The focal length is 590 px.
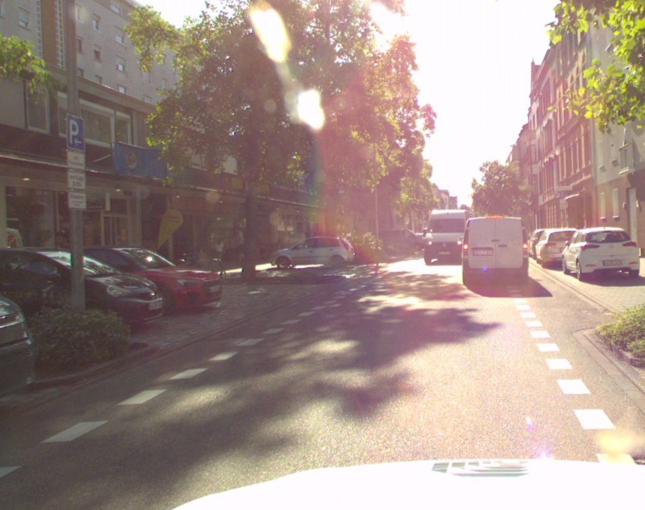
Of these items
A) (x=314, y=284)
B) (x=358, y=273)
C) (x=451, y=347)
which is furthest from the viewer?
(x=358, y=273)

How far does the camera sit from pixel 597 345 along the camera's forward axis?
285 inches

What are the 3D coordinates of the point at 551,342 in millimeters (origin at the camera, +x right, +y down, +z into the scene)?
(3162, 1206, 7708)

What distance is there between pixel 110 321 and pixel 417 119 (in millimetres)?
52550

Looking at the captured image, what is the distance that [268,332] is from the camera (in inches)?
411

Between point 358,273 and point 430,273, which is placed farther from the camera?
point 358,273

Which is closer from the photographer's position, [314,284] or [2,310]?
[2,310]

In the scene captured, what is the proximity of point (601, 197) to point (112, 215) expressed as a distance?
2358 centimetres

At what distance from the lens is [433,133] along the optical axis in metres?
57.1

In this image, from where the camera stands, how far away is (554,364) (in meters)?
6.32

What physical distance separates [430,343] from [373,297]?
649cm

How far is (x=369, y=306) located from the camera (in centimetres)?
1291

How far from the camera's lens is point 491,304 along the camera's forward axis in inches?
460

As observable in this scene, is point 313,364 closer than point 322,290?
Yes

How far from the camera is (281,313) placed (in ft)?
42.8

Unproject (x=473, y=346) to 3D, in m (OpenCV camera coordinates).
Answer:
(2.05, 1.22, 7.77)

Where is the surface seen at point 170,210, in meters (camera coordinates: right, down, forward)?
(-6.48, -2.04, 29.72)

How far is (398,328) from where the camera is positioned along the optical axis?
9522 mm

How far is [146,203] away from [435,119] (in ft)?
116

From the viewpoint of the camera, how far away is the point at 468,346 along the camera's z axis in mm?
7724

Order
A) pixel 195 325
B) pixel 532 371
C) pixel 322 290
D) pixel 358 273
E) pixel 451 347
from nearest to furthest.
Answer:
1. pixel 532 371
2. pixel 451 347
3. pixel 195 325
4. pixel 322 290
5. pixel 358 273

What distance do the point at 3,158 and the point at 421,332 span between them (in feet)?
42.8

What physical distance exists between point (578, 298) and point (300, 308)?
20.2ft
